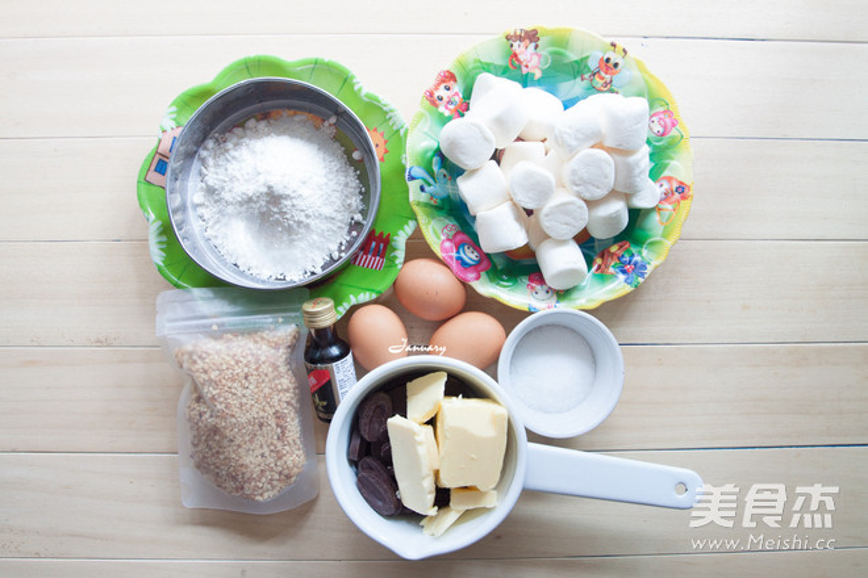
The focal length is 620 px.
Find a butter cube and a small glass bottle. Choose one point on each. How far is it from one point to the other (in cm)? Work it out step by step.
Butter cube: pixel (413, 463), depth ≈ 38.2 cm
Small glass bottle: pixel (326, 357), depth ≈ 43.2 cm
Gap across the image ≈ 8.5 cm
Depth gap = 43.2 - 38.2 = 5.0 cm
Total distance = √(gap across the image² + depth gap²) = √(8.5² + 5.0²) = 9.9 cm
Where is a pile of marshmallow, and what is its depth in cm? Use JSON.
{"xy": [550, 170], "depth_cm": 43.2}
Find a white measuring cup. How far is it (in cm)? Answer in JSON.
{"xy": [513, 470], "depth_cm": 38.8}
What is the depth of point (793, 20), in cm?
48.2
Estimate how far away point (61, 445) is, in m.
0.481
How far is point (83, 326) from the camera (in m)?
0.477
